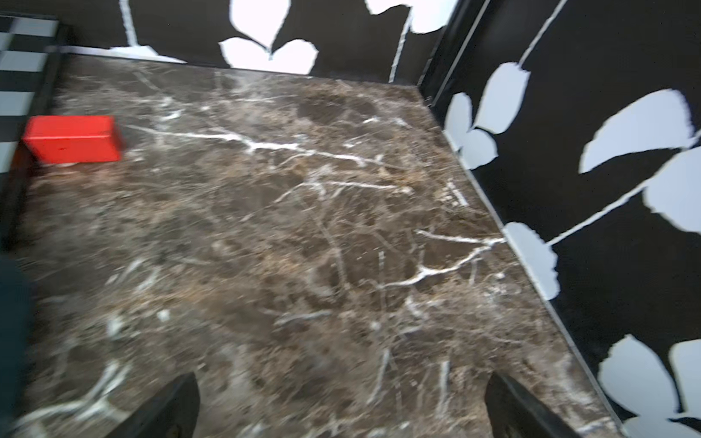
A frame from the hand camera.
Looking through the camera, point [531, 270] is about 40.0 centimetres away.
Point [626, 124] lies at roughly 30.6 centimetres from the camera.
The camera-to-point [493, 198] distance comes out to 45.4 centimetres.
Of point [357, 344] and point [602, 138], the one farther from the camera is point [602, 138].
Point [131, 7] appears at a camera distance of 35.3 centimetres.
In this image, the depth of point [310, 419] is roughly 20.2 centimetres.
